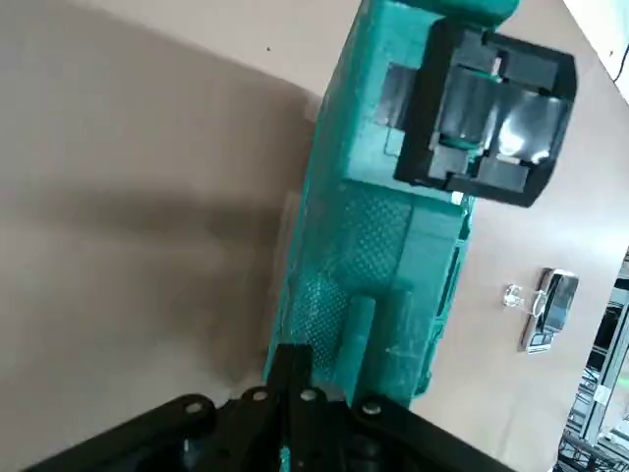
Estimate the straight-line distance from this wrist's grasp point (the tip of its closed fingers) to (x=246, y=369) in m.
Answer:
0.245

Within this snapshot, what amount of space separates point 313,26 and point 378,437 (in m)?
0.341

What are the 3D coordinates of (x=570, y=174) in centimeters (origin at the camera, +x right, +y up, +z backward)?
(52.6, 13.8, -78.1)

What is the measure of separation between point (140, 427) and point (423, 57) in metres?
0.169

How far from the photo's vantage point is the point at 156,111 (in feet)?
0.904

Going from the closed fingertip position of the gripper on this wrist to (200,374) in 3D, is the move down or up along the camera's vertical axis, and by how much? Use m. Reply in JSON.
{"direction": "down", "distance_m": 0.072}

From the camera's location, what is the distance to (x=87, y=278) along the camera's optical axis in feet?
0.899

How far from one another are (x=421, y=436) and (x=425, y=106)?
0.127 meters

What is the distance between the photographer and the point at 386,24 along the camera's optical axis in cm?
16.2

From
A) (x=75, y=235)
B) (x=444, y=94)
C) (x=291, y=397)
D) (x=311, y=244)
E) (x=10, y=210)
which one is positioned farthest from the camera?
(x=75, y=235)

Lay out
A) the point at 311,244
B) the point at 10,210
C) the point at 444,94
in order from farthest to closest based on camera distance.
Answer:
the point at 10,210
the point at 311,244
the point at 444,94

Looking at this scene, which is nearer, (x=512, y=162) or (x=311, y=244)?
(x=512, y=162)

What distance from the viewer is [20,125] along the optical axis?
9.12 inches

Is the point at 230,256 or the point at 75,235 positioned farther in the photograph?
the point at 230,256

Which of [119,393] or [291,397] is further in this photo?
[119,393]

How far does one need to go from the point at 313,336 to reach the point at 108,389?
22.1cm

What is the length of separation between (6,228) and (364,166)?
229mm

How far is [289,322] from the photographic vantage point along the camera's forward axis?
7.50 inches

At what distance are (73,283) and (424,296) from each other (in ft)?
0.798

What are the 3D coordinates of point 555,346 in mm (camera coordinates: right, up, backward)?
(634, -279, -1001)

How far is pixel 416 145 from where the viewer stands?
162 mm

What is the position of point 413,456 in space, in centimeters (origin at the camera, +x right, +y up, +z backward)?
(2.3, -5.0, -8.8)

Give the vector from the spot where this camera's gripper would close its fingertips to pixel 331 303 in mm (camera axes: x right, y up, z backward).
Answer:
(15, 23, -12)

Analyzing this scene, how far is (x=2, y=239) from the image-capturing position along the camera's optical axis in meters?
0.240

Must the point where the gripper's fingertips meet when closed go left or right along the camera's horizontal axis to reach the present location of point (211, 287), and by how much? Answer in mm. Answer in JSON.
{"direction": "left", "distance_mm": 84}

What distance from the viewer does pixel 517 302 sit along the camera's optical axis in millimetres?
756

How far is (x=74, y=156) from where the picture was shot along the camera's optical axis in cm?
25.2
